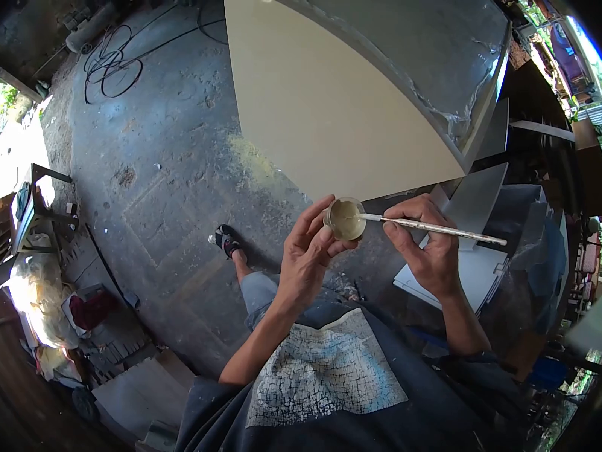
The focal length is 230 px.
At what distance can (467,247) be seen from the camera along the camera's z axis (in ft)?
3.298

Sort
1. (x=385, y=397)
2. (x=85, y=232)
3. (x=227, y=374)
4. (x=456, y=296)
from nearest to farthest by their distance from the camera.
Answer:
(x=385, y=397)
(x=456, y=296)
(x=227, y=374)
(x=85, y=232)

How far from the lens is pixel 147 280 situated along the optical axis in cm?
119.4

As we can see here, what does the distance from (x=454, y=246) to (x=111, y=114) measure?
2.042 m

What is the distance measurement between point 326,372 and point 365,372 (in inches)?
2.14

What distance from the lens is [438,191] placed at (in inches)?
58.83

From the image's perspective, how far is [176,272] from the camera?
48.04 inches

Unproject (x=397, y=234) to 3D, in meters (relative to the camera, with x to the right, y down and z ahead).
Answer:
(0.107, 0.009, 0.240)

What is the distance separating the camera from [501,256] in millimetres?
948

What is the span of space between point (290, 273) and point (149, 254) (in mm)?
1297

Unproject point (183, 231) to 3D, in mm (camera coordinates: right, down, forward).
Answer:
(-689, 30, 1236)

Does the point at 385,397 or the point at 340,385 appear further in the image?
the point at 340,385

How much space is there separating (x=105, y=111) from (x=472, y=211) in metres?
2.708

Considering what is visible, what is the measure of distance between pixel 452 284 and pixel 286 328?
0.245 meters

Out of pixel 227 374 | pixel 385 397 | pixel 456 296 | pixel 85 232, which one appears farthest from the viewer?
pixel 85 232

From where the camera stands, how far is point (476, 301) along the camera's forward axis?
0.867 meters

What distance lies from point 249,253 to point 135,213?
78.9 centimetres

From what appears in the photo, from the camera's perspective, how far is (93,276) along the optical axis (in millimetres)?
1112

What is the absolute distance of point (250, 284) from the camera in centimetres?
77.9

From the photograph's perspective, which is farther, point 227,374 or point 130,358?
point 130,358

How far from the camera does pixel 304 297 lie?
0.311 m

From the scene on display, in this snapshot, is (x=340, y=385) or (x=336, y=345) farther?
(x=336, y=345)

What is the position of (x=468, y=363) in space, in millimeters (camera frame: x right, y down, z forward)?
(255, 202, 230)
